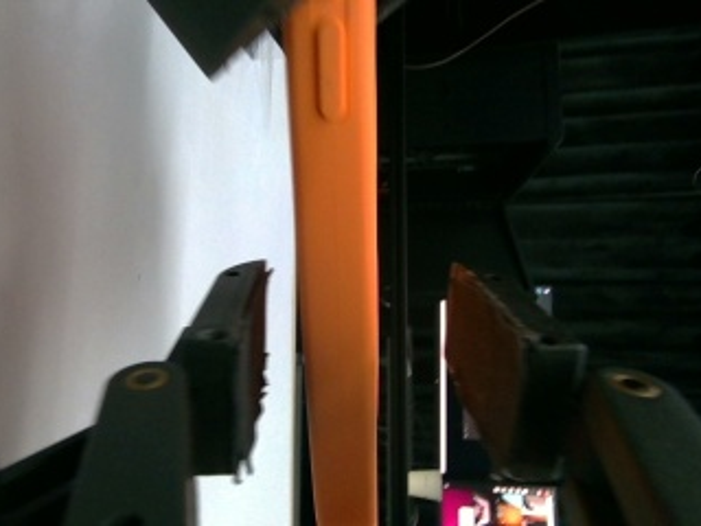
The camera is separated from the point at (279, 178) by 1.2 ft.
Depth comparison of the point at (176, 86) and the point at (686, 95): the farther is the point at (686, 95).
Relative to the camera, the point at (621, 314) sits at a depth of 7.1 ft.
